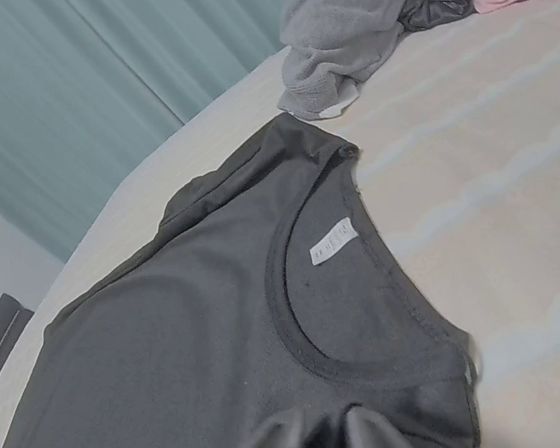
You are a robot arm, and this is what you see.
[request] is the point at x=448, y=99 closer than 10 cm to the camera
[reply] no
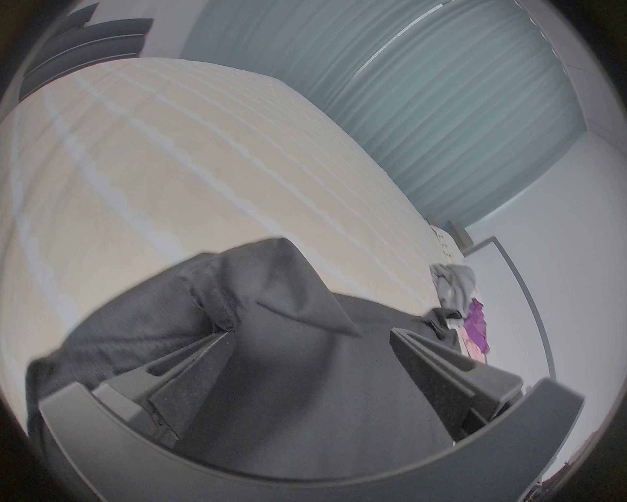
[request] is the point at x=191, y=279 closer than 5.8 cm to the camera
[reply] no
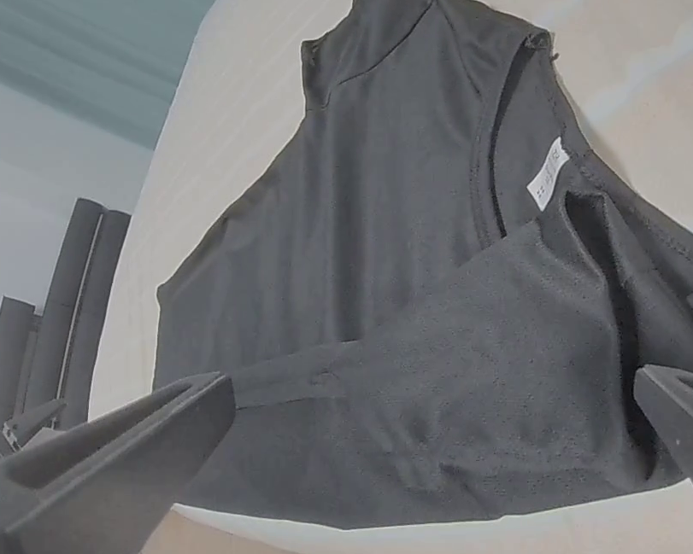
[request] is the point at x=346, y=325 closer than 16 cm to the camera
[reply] no
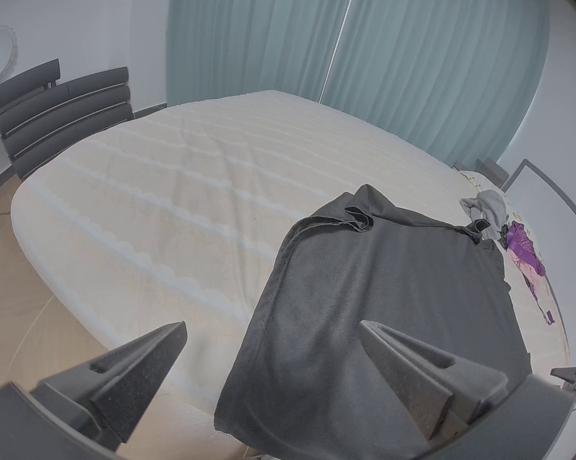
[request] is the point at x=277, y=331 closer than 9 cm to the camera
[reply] no
